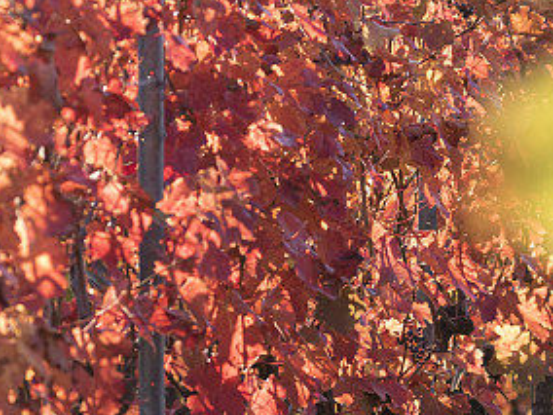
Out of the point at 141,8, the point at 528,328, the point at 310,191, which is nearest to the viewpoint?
the point at 141,8

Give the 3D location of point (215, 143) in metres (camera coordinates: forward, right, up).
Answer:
(11.22, -0.26, 0.28)

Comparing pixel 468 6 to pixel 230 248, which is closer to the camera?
pixel 230 248

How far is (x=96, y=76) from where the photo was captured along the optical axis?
971 centimetres

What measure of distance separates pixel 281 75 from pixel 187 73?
3.30 ft

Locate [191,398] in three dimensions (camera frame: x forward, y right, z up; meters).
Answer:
(11.07, -0.36, -0.81)

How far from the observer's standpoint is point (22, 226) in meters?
8.10

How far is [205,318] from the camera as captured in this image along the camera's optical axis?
9.98 m

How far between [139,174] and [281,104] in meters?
0.92

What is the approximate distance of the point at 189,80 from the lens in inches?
422

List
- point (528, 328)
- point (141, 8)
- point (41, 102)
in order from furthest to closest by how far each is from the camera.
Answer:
1. point (528, 328)
2. point (141, 8)
3. point (41, 102)

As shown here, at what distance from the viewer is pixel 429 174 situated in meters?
14.4

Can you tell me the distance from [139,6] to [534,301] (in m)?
8.94

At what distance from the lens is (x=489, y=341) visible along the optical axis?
1746 centimetres

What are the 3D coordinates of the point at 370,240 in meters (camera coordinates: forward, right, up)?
(13.44, 0.49, -0.17)

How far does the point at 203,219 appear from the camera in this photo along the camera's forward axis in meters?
9.90

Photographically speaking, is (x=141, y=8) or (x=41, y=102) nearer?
(x=41, y=102)

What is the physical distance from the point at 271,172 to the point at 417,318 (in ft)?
13.1

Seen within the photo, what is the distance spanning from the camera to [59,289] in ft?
27.4

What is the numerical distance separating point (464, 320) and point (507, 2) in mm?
2520

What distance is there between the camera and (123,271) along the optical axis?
442 inches

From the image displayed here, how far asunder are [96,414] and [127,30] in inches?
64.5

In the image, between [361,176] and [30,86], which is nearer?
[30,86]
